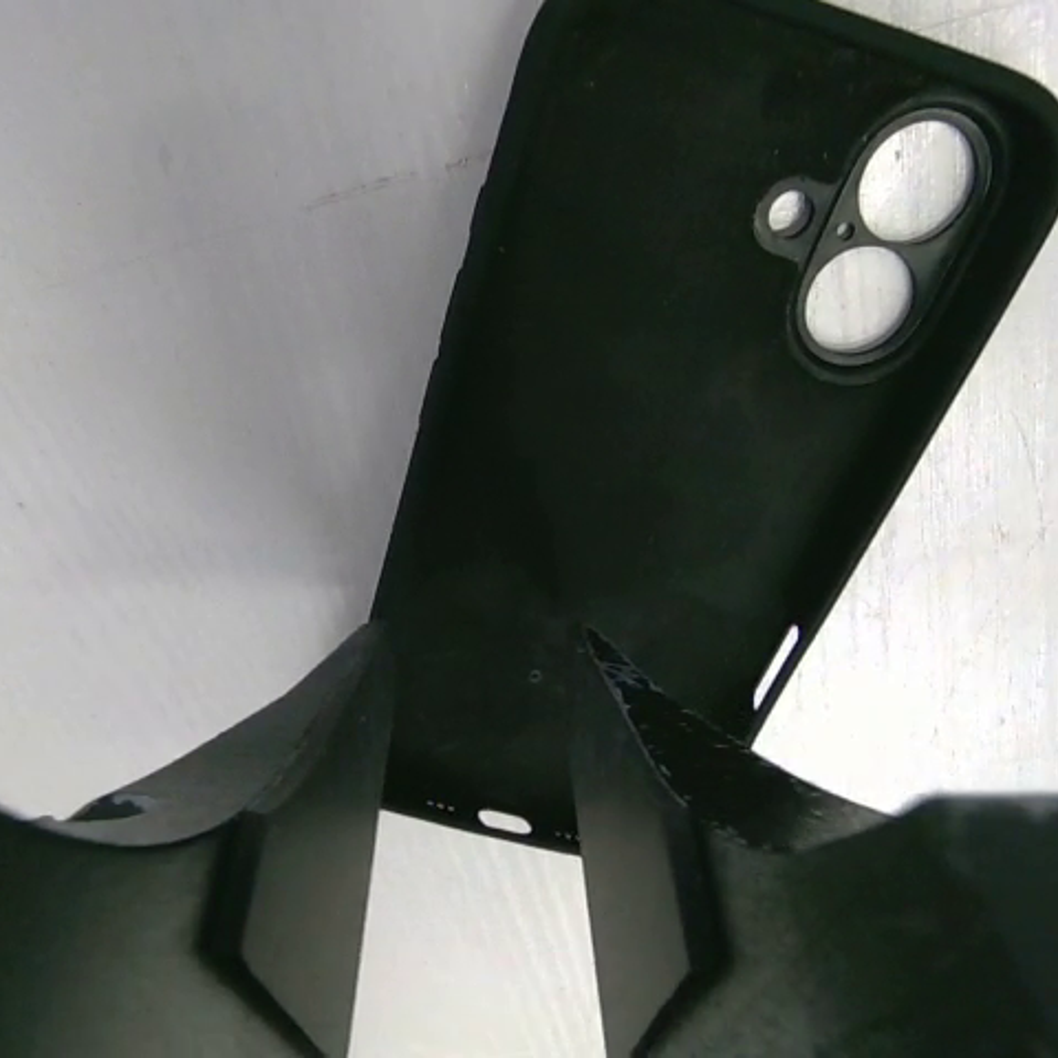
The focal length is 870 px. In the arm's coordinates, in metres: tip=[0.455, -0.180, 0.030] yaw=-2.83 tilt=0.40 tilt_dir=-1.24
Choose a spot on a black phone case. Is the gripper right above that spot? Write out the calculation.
Black phone case: at (644, 472)
Spot straight below the gripper: (478, 598)
Error right in the picture ≈ 0.029 m
Error up in the picture ≈ 0.027 m
Picture right, in the arm's axes = (cos(yaw), sin(yaw)) = (cos(-2.83), sin(-2.83)) = (-0.952, -0.307)
Picture up, in the arm's axes = (-sin(yaw), cos(yaw)) = (0.307, -0.952)
Move = error right × picture right + error up × picture up = 0.029 × (-0.952, -0.307) + 0.027 × (0.307, -0.952) = (-0.019, -0.035) m
New position = tip + move = (0.455, -0.180) + (-0.019, -0.035) = (0.436, -0.215) m
Length of the move = √((-0.019)² + (-0.035)²) = 0.040 m
Lined up (within 0.02 m)? 0.040 ≥ 0.02, so no
